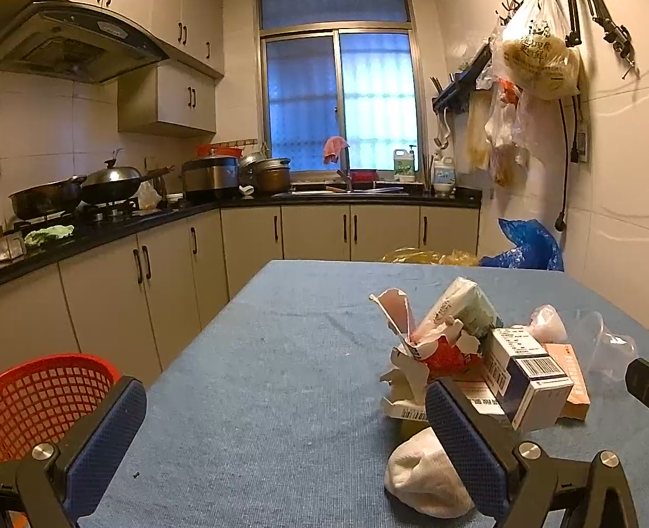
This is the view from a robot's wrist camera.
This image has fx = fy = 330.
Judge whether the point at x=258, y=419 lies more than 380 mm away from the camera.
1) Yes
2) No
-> 2
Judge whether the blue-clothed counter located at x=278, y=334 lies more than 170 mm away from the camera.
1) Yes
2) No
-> 1
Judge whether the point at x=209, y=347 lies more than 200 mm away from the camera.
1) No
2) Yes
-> 2
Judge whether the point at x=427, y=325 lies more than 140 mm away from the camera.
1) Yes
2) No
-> 1
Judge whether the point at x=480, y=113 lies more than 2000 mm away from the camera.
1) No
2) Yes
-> 1
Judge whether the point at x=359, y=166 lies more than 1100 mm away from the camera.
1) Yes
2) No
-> 1
